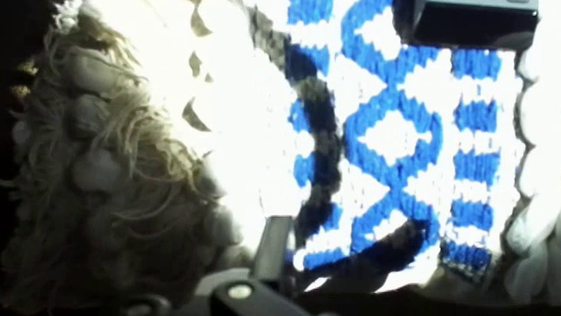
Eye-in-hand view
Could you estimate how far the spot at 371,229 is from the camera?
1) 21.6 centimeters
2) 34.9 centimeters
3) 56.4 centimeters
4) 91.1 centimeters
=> 1) 21.6 centimeters
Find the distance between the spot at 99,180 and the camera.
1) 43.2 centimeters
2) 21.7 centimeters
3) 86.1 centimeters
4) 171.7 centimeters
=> 2) 21.7 centimeters
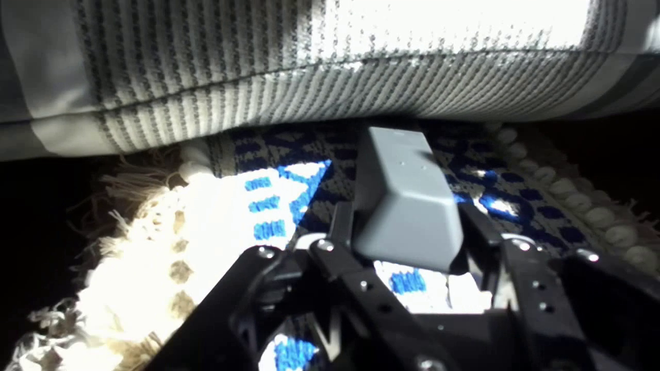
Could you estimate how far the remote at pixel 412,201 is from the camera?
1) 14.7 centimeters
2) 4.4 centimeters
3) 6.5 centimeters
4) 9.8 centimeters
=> 1) 14.7 centimeters
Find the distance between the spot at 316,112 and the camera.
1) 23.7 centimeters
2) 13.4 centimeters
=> 1) 23.7 centimeters
